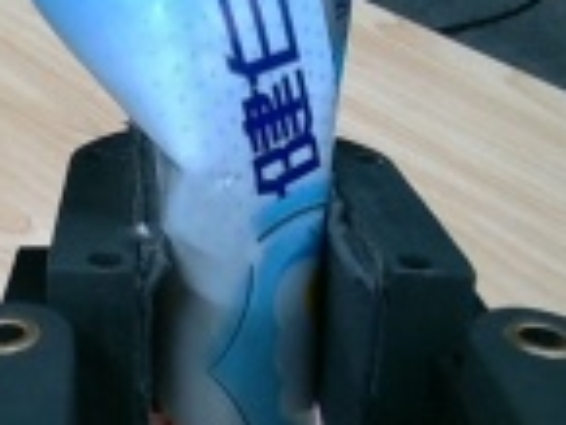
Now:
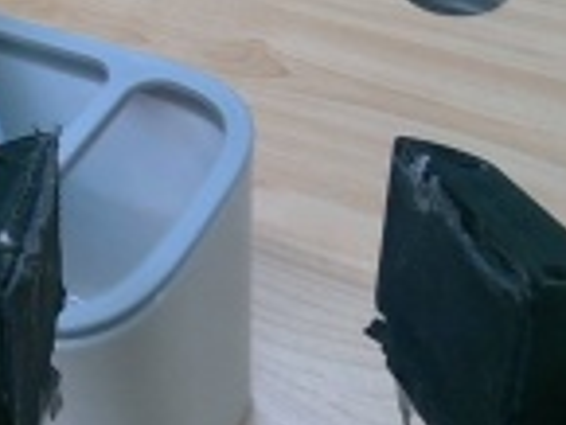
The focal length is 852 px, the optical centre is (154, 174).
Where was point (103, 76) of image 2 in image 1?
out of view
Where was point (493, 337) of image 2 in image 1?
on the gripper
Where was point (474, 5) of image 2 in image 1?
out of view
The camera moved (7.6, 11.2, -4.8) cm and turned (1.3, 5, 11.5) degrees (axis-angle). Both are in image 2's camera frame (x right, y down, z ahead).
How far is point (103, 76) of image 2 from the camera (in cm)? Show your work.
Match in image 1: out of view, so can't triangulate
Depth: about 20.2 cm
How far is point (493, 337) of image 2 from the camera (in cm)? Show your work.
Match in image 1: it moves with the camera, so can't triangulate
Depth: about 7.7 cm
